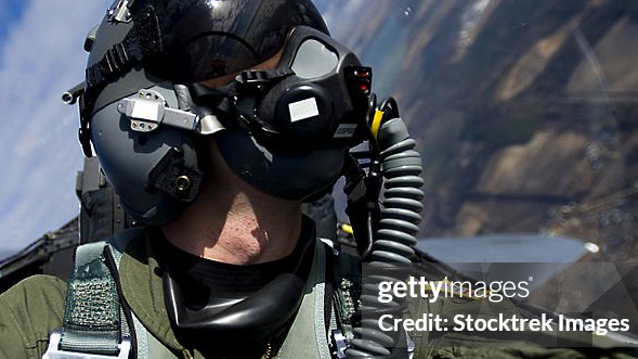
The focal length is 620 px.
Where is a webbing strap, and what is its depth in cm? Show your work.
Location: (92, 310)
Edges: (82, 246), (90, 353)
Span in pixels = sqrt((90 - 82)^2 + (353 - 246)^2) = 107 px
Actual span ≈ 9.4 cm
Distance from the camera = focal length * actual span / span in pixels = 620 * 9.4 / 107 = 54.5 cm
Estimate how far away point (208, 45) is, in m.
0.583
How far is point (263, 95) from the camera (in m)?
0.567
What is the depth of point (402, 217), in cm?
56.3
